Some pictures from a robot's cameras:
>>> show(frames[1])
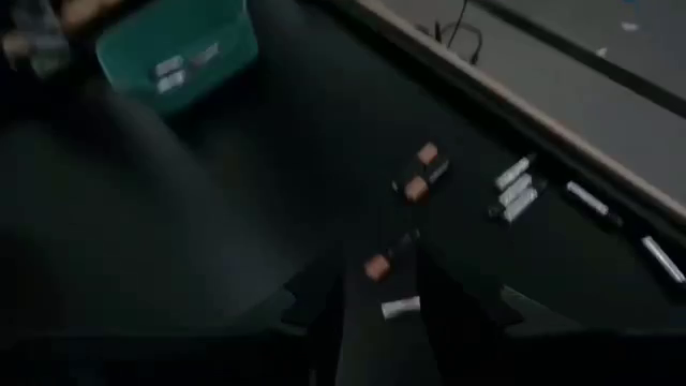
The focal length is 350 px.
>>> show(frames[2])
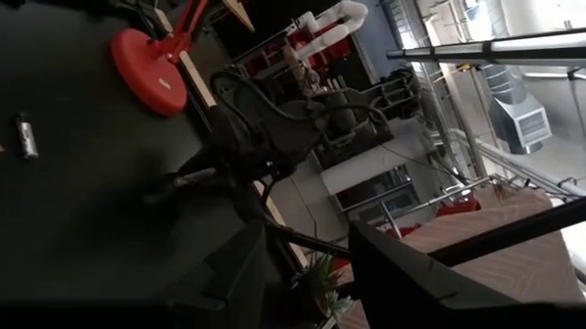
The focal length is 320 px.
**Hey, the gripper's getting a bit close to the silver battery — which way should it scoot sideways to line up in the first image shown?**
Right

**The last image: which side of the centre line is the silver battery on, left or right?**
Left

